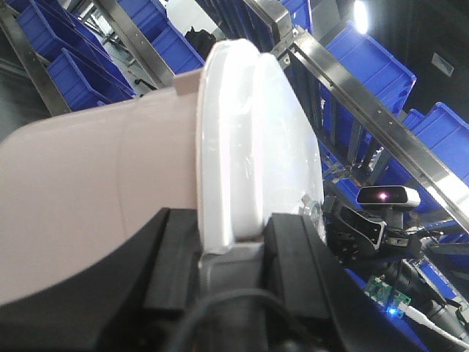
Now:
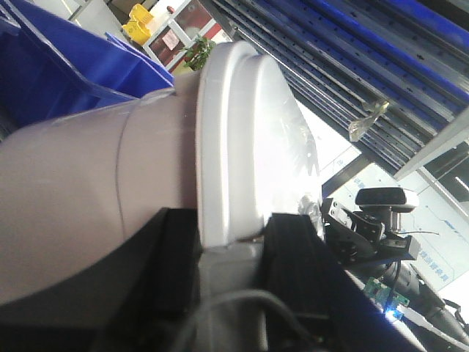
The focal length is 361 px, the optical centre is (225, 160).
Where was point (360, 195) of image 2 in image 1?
[361, 194]
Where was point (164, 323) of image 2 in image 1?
on the gripper
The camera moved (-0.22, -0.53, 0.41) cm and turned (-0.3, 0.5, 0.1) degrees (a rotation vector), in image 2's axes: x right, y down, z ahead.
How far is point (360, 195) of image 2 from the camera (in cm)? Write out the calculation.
Match in image 1: (361, 194)
Lens distortion: small
Corrected for the turn = (361, 194) rotated by (0.3, -0.5, -0.1) degrees = (357, 192)
Shift in x = 357 − 360 = -3 px, too small to triangulate
Depth ≈ 52.5 cm
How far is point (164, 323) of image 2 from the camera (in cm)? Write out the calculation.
Match in image 1: it moves with the camera, so can't triangulate
Depth ≈ 7.6 cm
